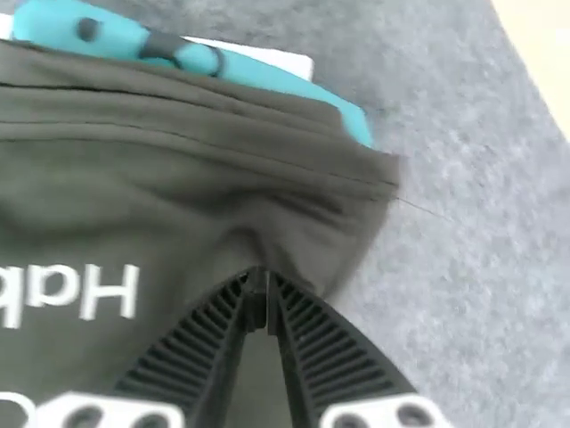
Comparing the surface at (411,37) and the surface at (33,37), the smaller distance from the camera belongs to the surface at (33,37).
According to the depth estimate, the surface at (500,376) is 22.3 cm from the camera.
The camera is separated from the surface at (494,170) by 21.6 cm.
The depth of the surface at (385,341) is 21.3 cm.
